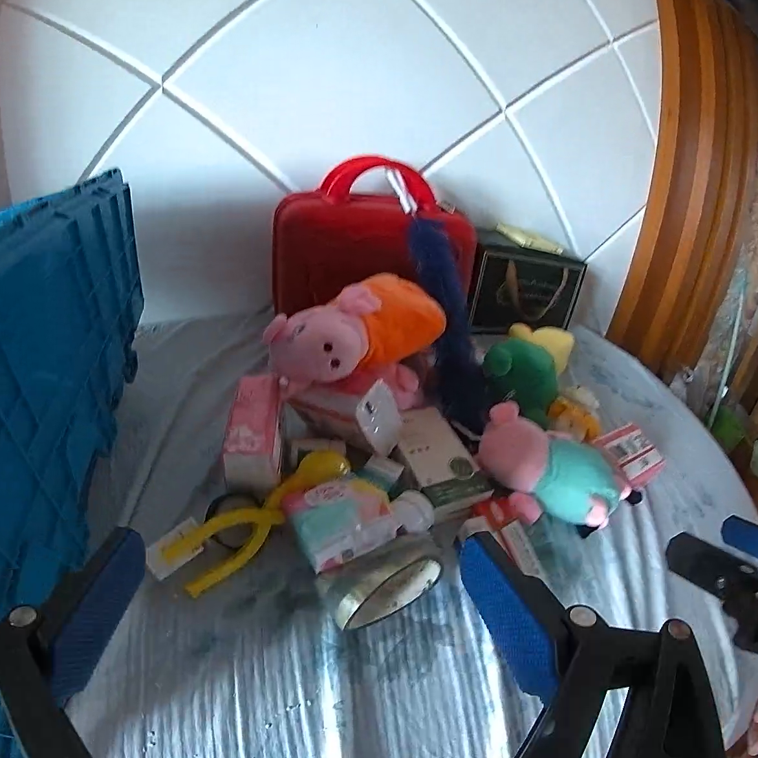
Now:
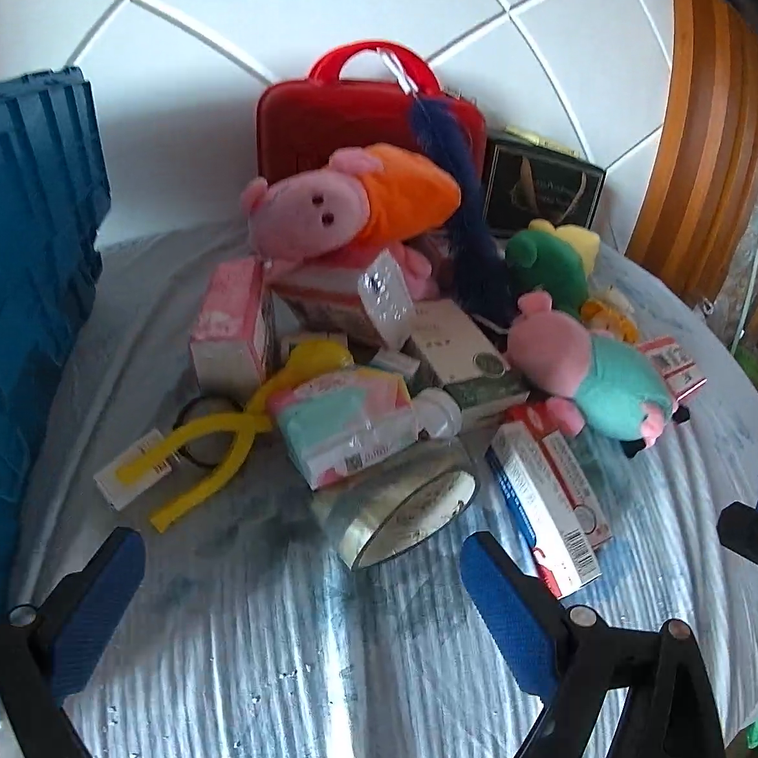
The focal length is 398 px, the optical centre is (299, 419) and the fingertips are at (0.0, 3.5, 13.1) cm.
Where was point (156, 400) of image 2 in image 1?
[187, 490]
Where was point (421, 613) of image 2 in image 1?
[396, 664]
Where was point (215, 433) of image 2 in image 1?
[239, 524]
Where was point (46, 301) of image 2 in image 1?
[101, 404]
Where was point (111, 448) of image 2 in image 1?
[151, 530]
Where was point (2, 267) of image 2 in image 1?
[72, 382]
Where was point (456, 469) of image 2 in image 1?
[425, 558]
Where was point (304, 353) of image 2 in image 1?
[312, 462]
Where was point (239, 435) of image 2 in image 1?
[259, 526]
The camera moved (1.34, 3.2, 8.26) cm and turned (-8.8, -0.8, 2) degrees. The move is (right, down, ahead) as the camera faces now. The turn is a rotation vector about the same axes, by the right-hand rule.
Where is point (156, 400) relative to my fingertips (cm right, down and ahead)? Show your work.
Match in image 1: (187, 490)
Lens distortion: small
Without the rotation = (187, 490) rotated by (8.8, 0.8, -2) degrees = (196, 432)
Disparity in x = 196 − 156 = 40 px
Pixels from centre = 196 − 299 = -103 px
Depth = (focal length × move right − pixels from centre × move ahead) ÷ disparity = (398 × 1.34 − (-103) × 8.26) ÷ 40 = (533.32 − (-850.78)) ÷ 40 = 1384.1 ÷ 40 = 34.6 cm
Right of the camera ≈ -13.0 cm
Down from the camera ≈ -1.7 cm
From the fingertips = (right, down, depth) − fingertips = (-13.0, -1.7, 34.6) − (0.0, 3.5, 13.1) = (-13.0, -5.2, 21.5) cm
If I closed now, would that point be between the fingertips? no
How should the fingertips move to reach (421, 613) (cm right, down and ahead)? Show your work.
Match in image 1: (396, 664)
Lens distortion: too large to triangulate
Depth ≈ 22.7 cm
Right of the camera ≈ 7.9 cm
Down from the camera ≈ 12.6 cm
From the fingertips = (right, down, depth) − fingertips = (7.9, 12.6, 22.7) − (0.0, 3.5, 13.1) = (7.9, 9.1, 9.6) cm
If I closed now, would that point be between the fingertips? no
